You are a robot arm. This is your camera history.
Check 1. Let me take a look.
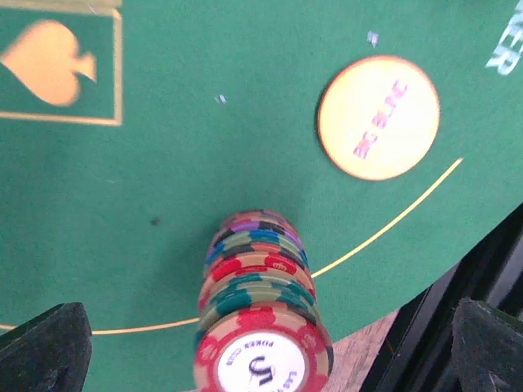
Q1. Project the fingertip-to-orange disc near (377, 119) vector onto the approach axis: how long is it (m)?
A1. 0.082

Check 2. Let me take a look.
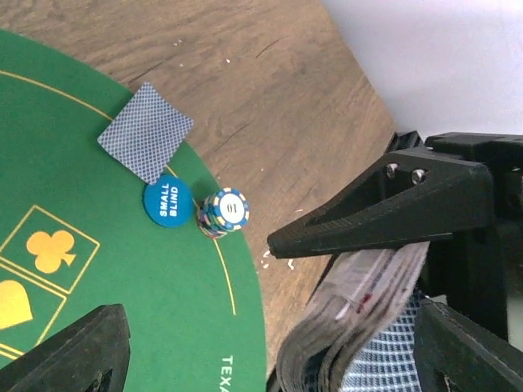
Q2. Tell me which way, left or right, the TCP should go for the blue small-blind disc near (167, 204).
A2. left

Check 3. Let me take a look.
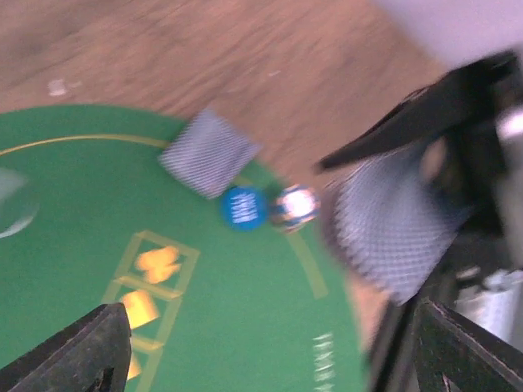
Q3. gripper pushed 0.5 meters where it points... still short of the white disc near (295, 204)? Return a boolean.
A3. False

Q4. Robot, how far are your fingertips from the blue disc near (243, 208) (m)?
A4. 0.318

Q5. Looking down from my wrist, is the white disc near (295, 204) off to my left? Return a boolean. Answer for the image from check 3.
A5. False

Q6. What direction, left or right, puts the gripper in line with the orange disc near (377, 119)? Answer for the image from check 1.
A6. right

